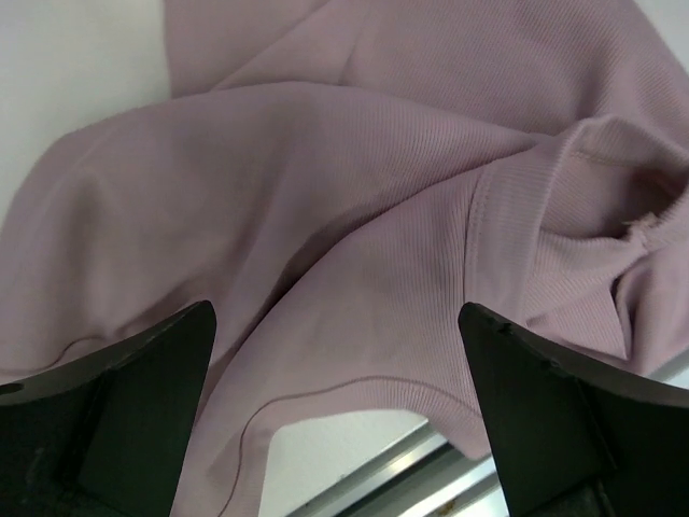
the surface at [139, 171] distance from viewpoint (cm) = 15.3
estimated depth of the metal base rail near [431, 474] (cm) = 23.1
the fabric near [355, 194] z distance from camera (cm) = 15.8
